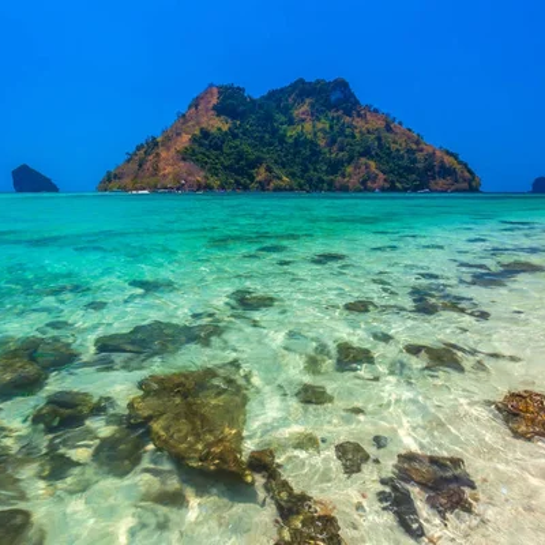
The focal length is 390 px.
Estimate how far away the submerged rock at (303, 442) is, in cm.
473.4
